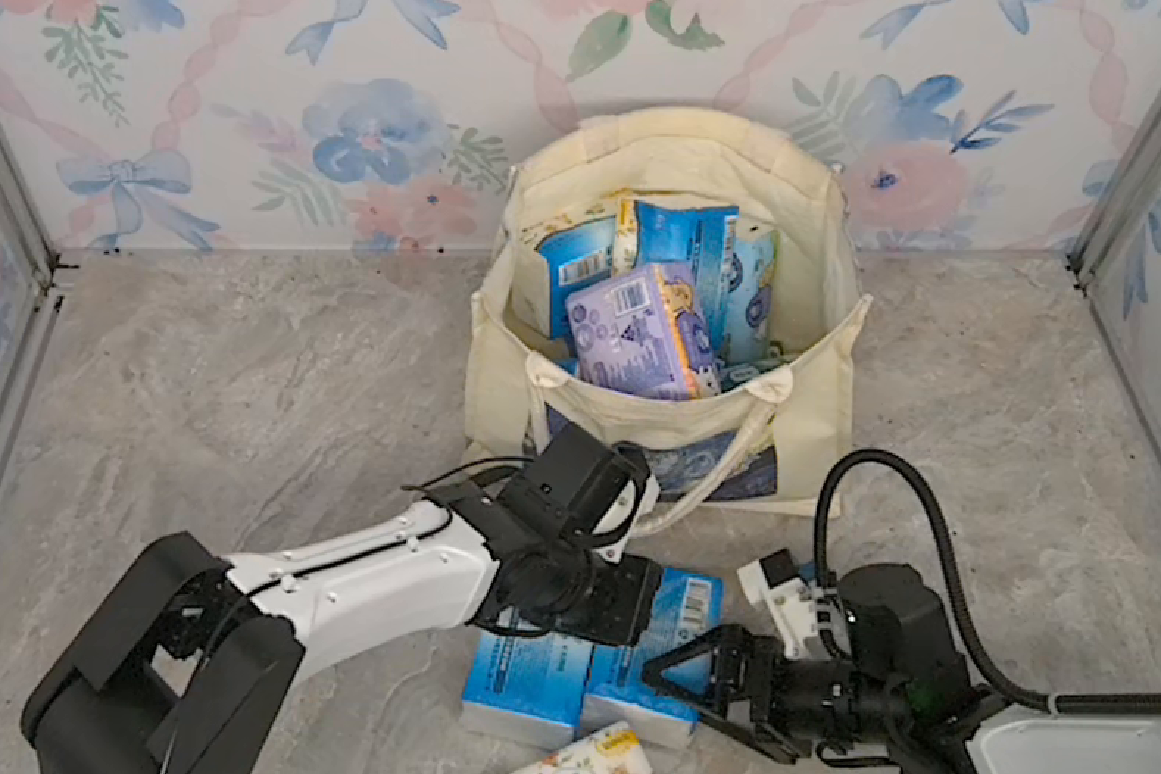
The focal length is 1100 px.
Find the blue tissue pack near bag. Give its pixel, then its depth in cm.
(579, 256), 95.5 cm
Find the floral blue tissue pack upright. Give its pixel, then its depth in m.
(749, 250), 0.963 m
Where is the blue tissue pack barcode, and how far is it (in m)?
(665, 237), 0.904 m
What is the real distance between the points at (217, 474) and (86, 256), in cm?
35.4
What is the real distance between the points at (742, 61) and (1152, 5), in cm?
38.0
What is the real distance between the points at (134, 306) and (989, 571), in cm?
90.1
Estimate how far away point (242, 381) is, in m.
1.13
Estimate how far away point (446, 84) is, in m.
1.10
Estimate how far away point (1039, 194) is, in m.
1.22
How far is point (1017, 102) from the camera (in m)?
1.12
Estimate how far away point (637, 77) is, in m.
1.10
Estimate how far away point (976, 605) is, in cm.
97.4
